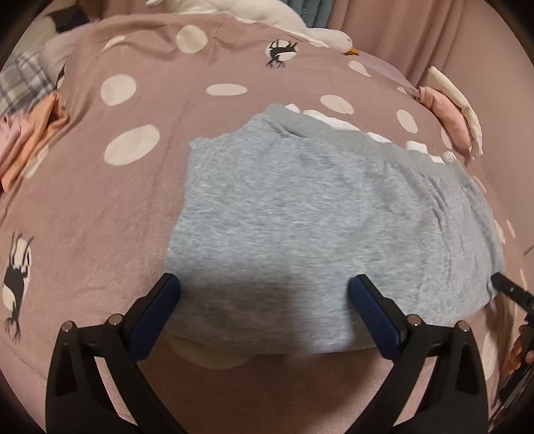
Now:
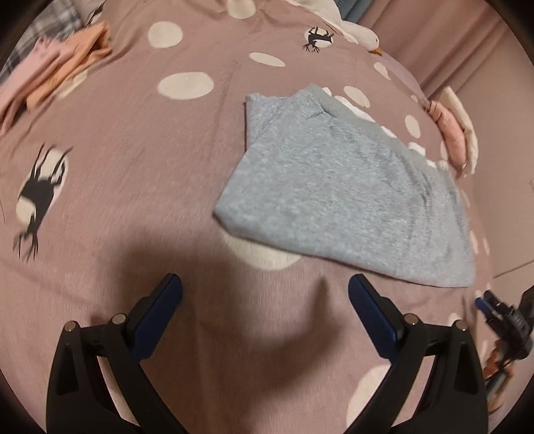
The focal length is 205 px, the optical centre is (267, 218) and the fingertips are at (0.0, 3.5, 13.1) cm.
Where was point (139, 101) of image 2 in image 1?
[86, 176]
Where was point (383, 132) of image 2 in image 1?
[370, 139]
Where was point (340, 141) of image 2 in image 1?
[314, 169]
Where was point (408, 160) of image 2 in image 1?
[408, 168]
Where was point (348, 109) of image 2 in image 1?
[322, 123]
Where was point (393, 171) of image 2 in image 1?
[391, 189]
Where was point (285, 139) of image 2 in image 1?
[235, 185]
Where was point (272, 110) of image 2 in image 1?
[216, 154]
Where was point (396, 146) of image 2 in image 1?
[390, 153]
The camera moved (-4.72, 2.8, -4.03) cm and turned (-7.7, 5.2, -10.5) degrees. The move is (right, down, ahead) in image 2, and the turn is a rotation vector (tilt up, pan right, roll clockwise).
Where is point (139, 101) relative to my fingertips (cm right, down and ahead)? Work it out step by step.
Same point in image 1: (86, 176)
Lens distortion: too large to triangulate
Depth ≈ 15.3 cm
Right of the camera ≈ -13.1 cm
Down from the camera ≈ -11.9 cm
Offset = (right, down, depth) − fingertips = (-13.1, -11.9, 15.3) − (0.0, 3.5, 13.1) = (-13.1, -15.4, 2.2) cm
Between the fingers? no
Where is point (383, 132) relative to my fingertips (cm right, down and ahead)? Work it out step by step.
Same point in image 1: (370, 139)
Lens distortion: too large to triangulate
Depth ≈ 23.9 cm
Right of the camera ≈ 16.4 cm
Down from the camera ≈ -12.3 cm
Offset = (right, down, depth) − fingertips = (16.4, -12.3, 23.9) − (0.0, 3.5, 13.1) = (16.4, -15.8, 10.8) cm
Between the fingers? no
